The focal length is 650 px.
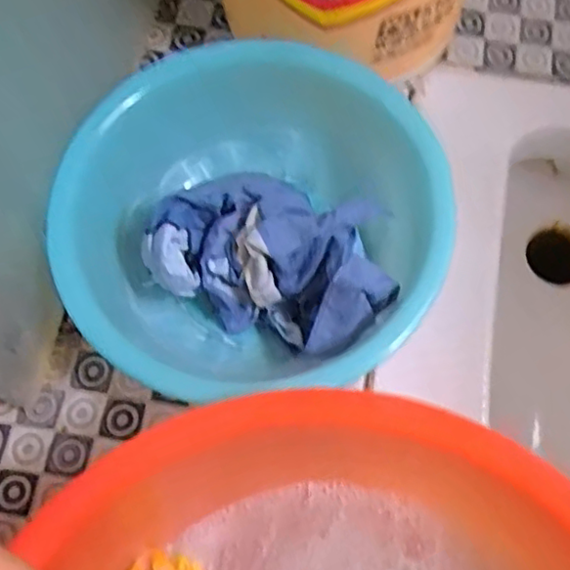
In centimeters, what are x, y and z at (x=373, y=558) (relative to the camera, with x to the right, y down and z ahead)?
(6.8, 20.8, 48.3)

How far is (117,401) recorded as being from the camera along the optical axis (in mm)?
569

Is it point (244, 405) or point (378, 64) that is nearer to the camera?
point (244, 405)

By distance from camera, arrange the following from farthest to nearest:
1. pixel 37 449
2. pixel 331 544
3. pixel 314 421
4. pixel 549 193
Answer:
pixel 549 193, pixel 37 449, pixel 331 544, pixel 314 421

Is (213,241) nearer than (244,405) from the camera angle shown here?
No

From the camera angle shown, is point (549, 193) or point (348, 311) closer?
point (348, 311)

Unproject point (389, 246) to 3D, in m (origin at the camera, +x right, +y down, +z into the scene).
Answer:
(0.089, -0.032, 0.552)

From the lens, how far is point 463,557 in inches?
18.89

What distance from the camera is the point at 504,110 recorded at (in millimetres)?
664

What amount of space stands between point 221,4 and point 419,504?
57.1 cm

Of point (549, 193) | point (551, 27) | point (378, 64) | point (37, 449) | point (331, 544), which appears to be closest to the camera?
point (331, 544)

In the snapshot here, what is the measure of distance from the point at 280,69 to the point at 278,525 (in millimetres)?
377

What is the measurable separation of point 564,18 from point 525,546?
1.822 feet

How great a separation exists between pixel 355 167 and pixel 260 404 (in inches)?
10.72

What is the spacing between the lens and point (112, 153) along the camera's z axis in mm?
577

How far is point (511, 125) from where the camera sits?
0.655 metres

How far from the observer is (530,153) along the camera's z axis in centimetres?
67.6

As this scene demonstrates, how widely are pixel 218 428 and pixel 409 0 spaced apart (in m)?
0.399

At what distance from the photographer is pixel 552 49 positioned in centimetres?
69.1

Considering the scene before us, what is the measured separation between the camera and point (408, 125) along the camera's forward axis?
0.533 metres

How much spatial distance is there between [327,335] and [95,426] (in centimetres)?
21.7

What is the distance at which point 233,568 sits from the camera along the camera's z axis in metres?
0.492

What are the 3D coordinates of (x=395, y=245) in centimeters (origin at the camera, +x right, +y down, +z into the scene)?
(9.4, -3.3, 54.8)
